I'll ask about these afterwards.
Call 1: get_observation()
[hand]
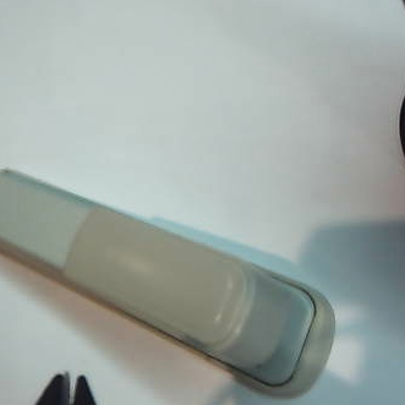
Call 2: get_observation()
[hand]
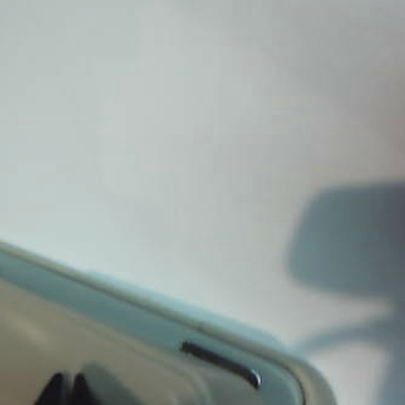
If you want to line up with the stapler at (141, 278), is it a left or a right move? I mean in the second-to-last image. right
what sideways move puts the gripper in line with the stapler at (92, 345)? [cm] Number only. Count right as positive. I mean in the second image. 0.3
